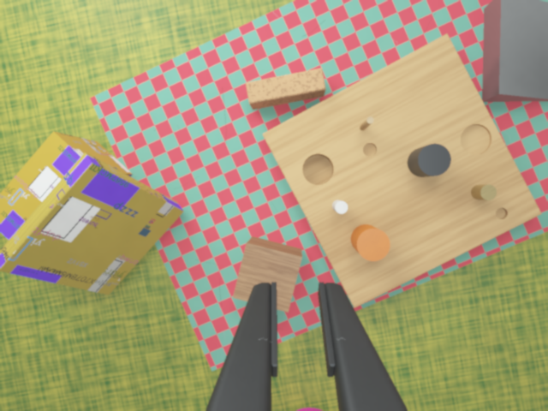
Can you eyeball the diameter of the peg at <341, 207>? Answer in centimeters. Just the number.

0.9

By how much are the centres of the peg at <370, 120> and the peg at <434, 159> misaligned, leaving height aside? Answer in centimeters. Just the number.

5.3

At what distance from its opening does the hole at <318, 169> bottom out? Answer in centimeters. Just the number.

1.3

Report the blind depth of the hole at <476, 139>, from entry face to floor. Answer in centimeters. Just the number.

0.3

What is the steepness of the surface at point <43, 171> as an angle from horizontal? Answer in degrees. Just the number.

0

